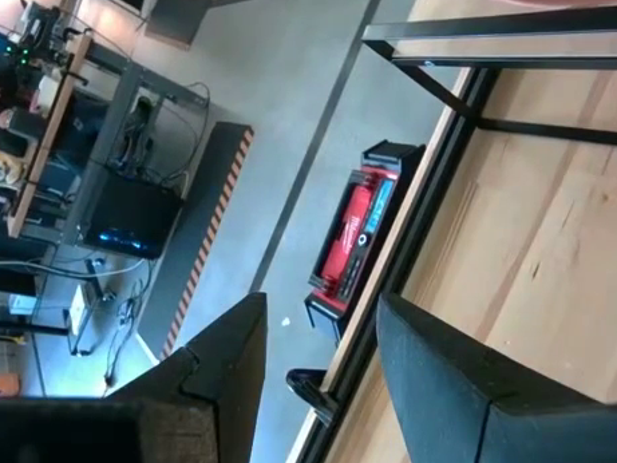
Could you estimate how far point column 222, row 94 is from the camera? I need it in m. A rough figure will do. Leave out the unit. 2.8
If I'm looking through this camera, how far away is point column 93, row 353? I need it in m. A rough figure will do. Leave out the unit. 3.4
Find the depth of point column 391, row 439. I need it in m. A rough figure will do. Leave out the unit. 0.4
